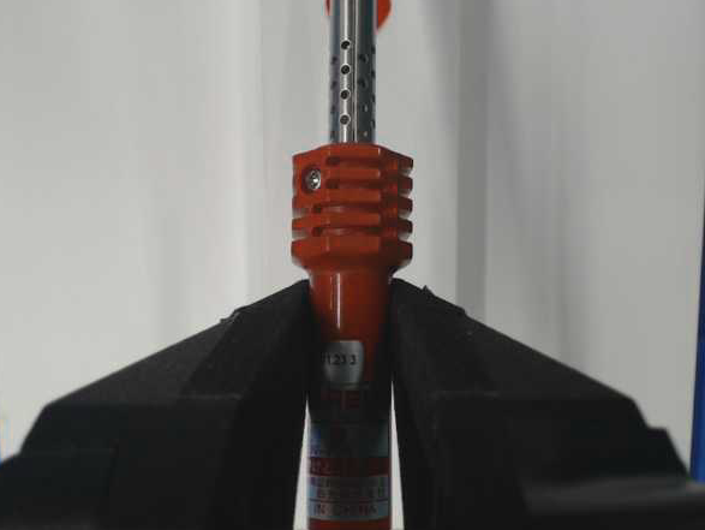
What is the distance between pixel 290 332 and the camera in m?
0.12

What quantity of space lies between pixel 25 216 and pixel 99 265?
0.082 feet

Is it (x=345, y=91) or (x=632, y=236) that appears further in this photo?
(x=632, y=236)

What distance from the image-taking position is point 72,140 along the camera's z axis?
0.23m

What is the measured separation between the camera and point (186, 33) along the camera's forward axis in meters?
0.23

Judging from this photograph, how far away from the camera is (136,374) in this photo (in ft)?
0.30

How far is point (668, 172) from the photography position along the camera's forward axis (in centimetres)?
24.5

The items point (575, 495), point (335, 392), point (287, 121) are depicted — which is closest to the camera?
point (575, 495)

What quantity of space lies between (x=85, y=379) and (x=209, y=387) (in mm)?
166

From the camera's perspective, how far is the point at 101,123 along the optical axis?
227mm

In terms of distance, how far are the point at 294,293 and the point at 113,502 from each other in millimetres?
78

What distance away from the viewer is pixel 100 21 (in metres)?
0.22

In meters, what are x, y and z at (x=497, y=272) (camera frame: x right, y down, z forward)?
(0.046, 0.002, 0.244)

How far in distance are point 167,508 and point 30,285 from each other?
185 mm

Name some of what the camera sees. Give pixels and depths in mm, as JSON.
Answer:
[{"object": "soldering iron", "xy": [350, 218], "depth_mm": 147}]

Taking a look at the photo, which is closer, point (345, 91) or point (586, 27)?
point (345, 91)

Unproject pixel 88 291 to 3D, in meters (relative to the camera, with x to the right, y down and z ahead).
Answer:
(-0.079, 0.008, 0.233)

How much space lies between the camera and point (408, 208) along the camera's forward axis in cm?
15.7
